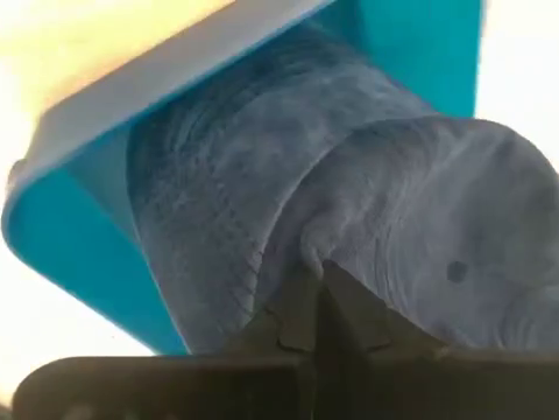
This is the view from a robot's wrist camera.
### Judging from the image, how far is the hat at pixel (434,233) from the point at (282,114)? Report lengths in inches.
2.6 inches.

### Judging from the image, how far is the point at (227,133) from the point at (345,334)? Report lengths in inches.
3.2 inches.

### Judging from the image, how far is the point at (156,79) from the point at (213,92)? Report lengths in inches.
0.8 inches.

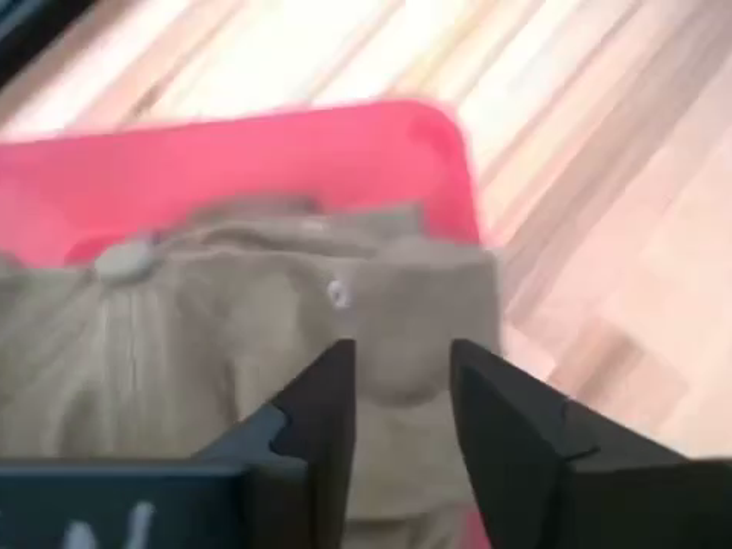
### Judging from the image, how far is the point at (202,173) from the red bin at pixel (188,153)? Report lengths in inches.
0.5 inches.

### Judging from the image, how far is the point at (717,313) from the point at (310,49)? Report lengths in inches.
8.9 inches.

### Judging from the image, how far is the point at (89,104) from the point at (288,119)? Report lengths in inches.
4.1 inches.

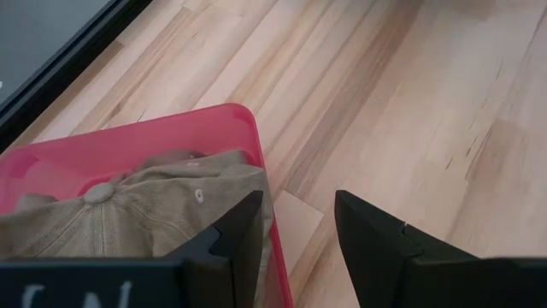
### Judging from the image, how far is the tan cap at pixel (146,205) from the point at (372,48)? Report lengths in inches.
10.3 inches.

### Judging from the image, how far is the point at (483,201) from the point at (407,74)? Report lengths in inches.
5.4 inches.

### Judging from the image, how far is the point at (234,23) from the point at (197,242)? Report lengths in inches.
11.8 inches.

